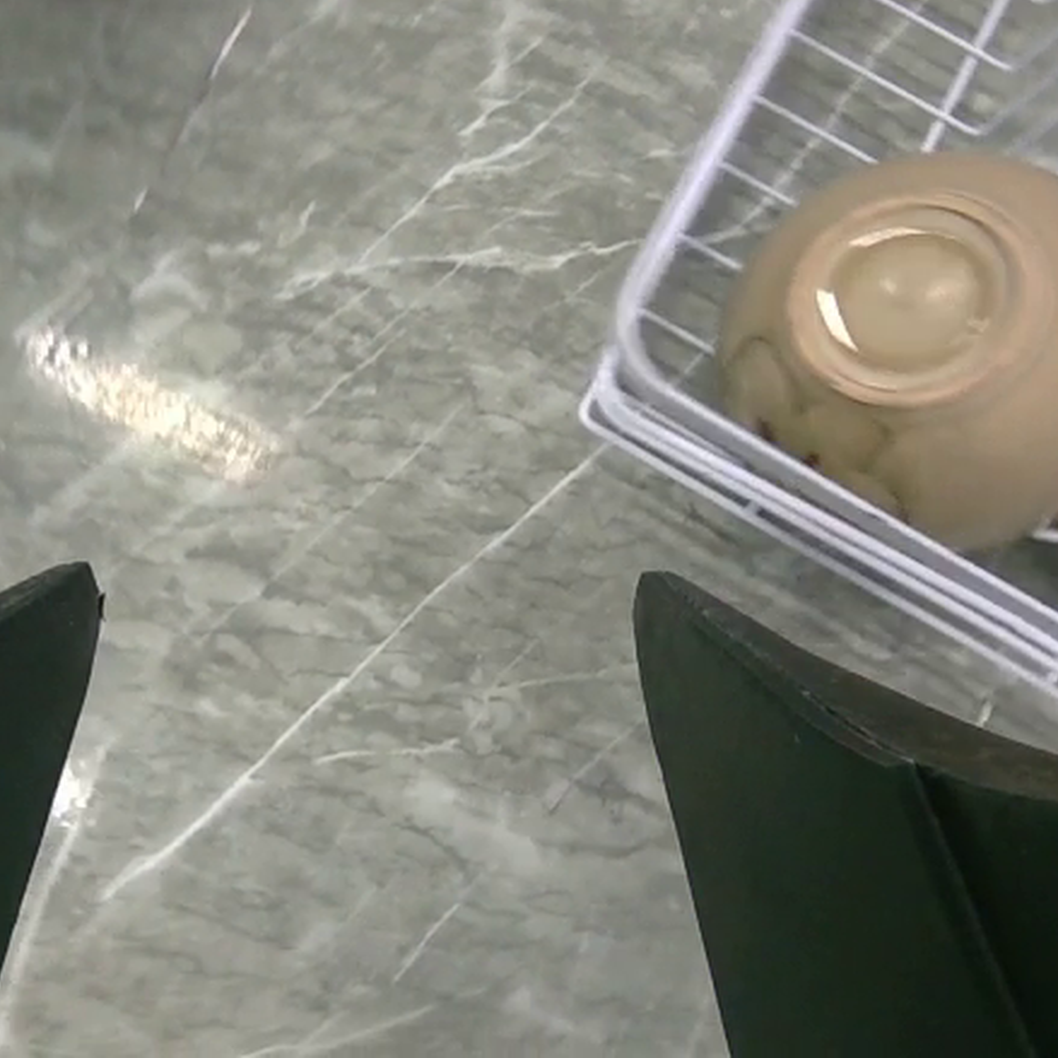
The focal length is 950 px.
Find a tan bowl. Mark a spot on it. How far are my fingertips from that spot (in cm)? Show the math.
Where the fingertips would meet: at (360, 591), depth ≈ 14.9 cm
Tan bowl: at (936, 333), depth ≈ 22.0 cm
Ahead = object depth − fingertip depth = 22.0 − 14.9 = 7.1 cm
Right of the fingertips ≈ 13.2 cm
Down from the fingertips ≈ -5.1 cm
Distance = √(ahead² + right² + down²) = √(7.1² + 13.2² + (-5.1)²) = 15.8 cm
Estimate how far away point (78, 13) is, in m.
0.335
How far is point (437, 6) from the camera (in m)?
0.345
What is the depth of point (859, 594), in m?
0.323
